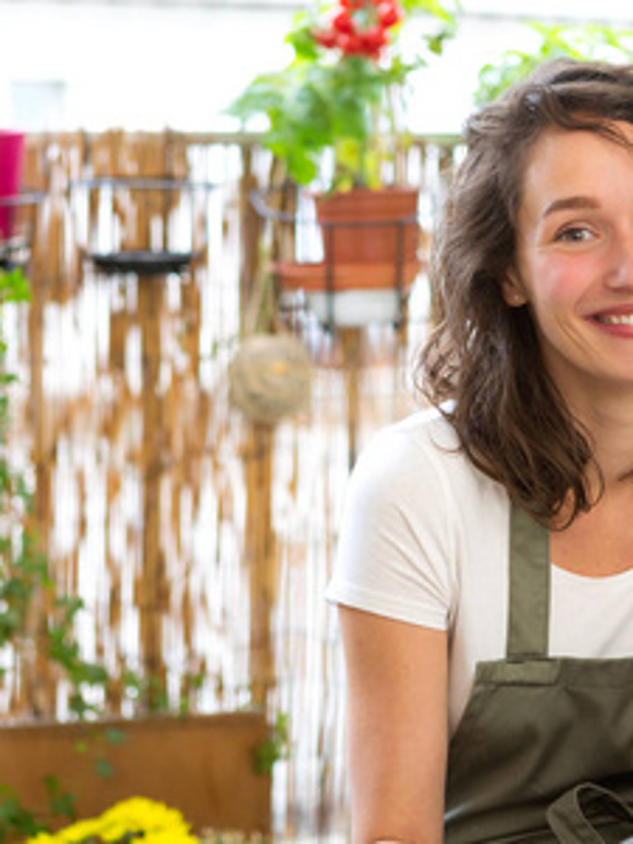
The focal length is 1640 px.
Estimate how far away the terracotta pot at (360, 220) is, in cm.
275.2
